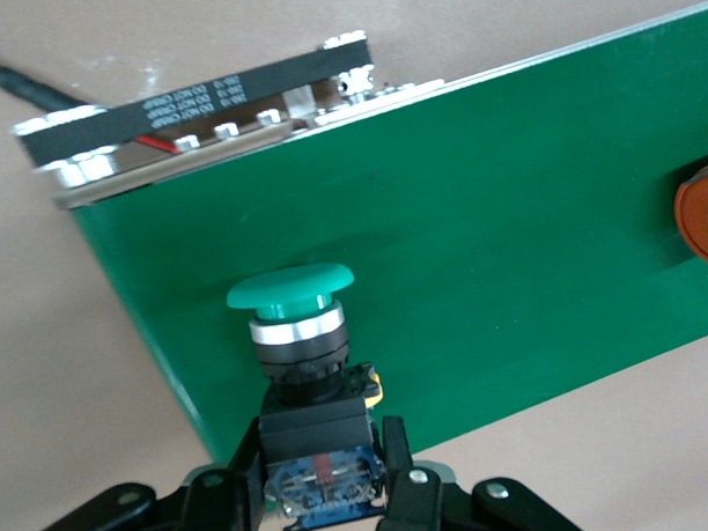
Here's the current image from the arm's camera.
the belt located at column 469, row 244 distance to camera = 17.6 cm
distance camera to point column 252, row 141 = 15.0 cm
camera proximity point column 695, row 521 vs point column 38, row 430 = point column 38, row 430
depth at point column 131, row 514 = 10.1 cm
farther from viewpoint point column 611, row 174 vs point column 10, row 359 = point column 10, row 359
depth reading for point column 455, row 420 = 20.3 cm
